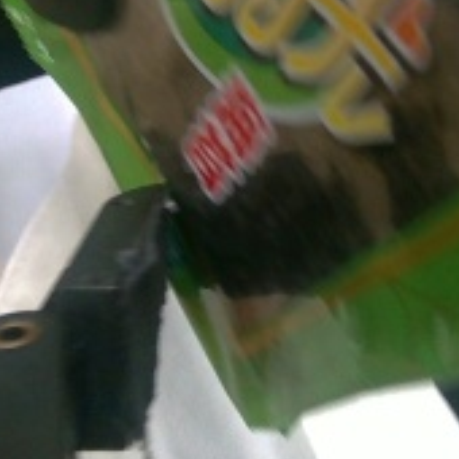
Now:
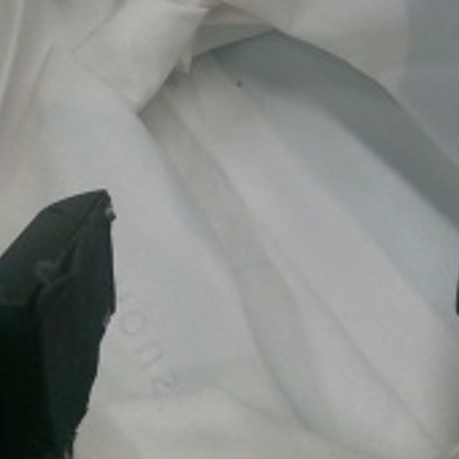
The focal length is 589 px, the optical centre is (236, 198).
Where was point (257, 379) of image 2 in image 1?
out of view
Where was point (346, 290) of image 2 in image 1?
out of view
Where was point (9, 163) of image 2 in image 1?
hidden
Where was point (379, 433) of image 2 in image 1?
out of view
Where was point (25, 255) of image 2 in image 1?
on the gripper
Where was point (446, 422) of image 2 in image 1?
out of view
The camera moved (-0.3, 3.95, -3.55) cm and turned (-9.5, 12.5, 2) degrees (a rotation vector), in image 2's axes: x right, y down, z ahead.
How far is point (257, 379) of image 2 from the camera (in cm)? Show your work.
Same point in image 1: out of view, so can't triangulate
Depth by eye: about 19.1 cm
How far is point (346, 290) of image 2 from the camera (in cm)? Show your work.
Same point in image 1: out of view, so can't triangulate
Depth by eye: about 23.9 cm
